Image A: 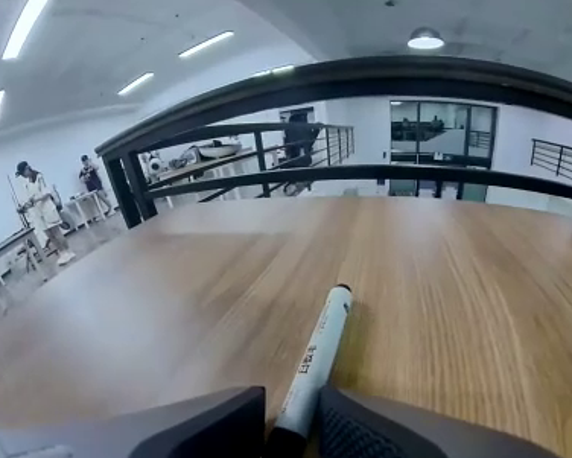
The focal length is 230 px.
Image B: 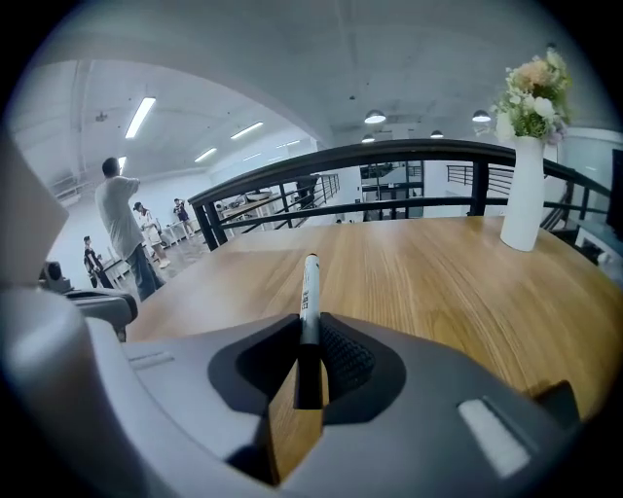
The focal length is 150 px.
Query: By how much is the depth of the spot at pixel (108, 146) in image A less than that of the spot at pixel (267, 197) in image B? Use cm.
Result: 155.9
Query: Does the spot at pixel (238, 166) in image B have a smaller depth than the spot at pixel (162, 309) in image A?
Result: no
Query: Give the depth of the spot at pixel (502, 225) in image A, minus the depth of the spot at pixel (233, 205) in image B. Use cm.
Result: -198.7
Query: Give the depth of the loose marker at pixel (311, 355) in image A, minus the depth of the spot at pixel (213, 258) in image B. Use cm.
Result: -33.4
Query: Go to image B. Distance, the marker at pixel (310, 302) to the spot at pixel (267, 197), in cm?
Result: 245.4
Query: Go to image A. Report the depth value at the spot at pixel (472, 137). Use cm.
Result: 477.9
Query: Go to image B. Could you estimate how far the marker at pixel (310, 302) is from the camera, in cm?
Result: 12.0
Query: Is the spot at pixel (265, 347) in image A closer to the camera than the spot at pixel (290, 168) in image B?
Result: yes
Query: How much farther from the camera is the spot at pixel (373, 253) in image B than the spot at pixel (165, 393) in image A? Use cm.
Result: 18.6
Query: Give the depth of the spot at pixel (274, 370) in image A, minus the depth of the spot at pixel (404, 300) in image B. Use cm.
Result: -5.7
